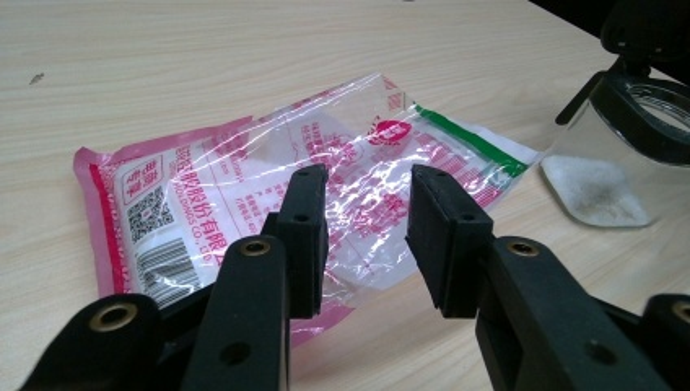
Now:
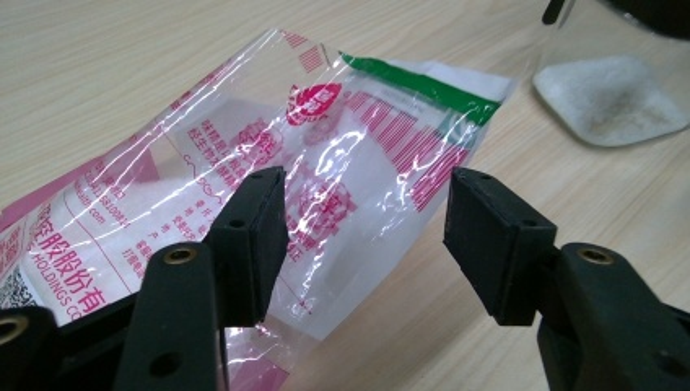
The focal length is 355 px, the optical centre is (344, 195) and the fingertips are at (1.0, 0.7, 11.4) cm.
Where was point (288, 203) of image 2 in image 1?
[362, 197]
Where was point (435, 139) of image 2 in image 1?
[479, 178]
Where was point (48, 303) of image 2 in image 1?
[179, 221]
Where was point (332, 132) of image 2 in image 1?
[397, 157]
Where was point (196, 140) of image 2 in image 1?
[304, 134]
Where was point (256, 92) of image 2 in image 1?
[353, 112]
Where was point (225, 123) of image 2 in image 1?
[327, 128]
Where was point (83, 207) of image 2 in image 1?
[216, 158]
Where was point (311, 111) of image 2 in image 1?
[387, 137]
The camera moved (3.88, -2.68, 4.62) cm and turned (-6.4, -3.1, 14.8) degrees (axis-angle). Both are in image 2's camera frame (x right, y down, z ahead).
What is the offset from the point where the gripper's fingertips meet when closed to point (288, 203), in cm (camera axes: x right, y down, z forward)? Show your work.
Match in image 1: (362, 197)
Lens distortion: small
Corrected for the turn = (362, 197) rotated by (6.4, 3.1, -14.8) degrees = (376, 150)
Parallax in x = 376 - 288 = 88 px
Pixels from centre = 376 - 344 = 32 px
Depth = (focal length × move right - pixels from centre × move ahead) / parallax = (355 × 3.88 - 32 × 4.62) / 88 = (1377.4 - 147.84) / 88 = 1229.56 / 88 = 14.0 cm
Right of the camera = (x - centre x) × depth / focal length = (288 - 344) × 14.0 / 355 = -2.2 cm
Down from the camera = (y - centre y) × depth / focal length = (203 - 195) × 14.0 / 355 = 0.3 cm
From the fingertips = (right, down, depth) - fingertips = (-2.2, 0.3, 14.0) - (1.0, 0.7, 11.4) = (-3.2, -0.4, 2.6) cm
Would closing now pinch that exact spot? no
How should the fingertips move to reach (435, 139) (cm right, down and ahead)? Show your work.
Match in image 1: (479, 178)
Lens distortion: small
Corrected for the turn = (479, 178) rotated by (6.4, 3.1, -14.8) degrees = (489, 99)
Parallax in x = 489 - 435 = 54 px
Pixels from centre = 489 - 344 = 145 px
Depth = (focal length × move right - pixels from centre × move ahead) / parallax = (355 × 3.88 - 145 × 4.62) / 54 = (1377.4 - 669.9) / 54 = 707.5 / 54 = 13.1 cm
Right of the camera = (x - centre x) × depth / focal length = (435 - 344) × 13.1 / 355 = 3.4 cm
Down from the camera = (y - centre y) × depth / focal length = (139 - 195) × 13.1 / 355 = -2.1 cm
From the fingertips = (right, down, depth) - fingertips = (3.4, -2.1, 13.1) - (1.0, 0.7, 11.4) = (2.4, -2.8, 1.7) cm
Would closing now pinch that exact spot? no
